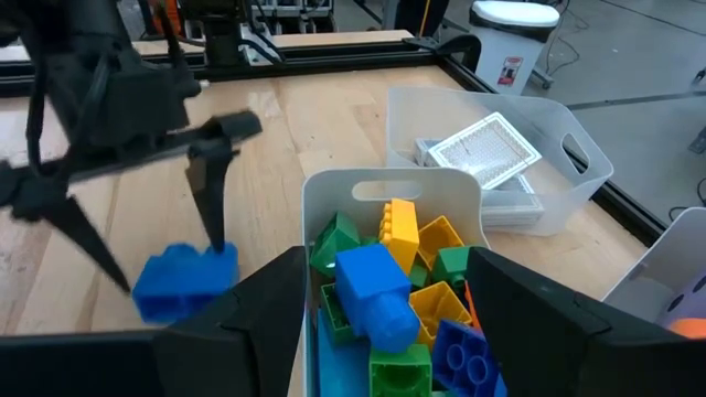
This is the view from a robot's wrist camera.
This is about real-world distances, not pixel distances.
- If I drew a straight line from the point at 646,360 to the point at 217,243, how long would it be?
- ~10.9 in
- What's the depth to the point at 407,244?
- ~9.4 in
- Find the real distance, not the image one, between the point at 407,244 and the point at 126,320.
- ~8.3 in
- From where the camera stands, is the point at 661,56 or the point at 281,93 closer?
- The point at 281,93
- I'd like the distance from the camera to the point at 646,360.
- ~1.9 in
- How far is it from the point at 281,93 over to the point at 661,56?
- ~163.6 in
- The point at 124,42 vs the point at 217,243: is the first one nearer the camera? Answer yes or no.
- Yes
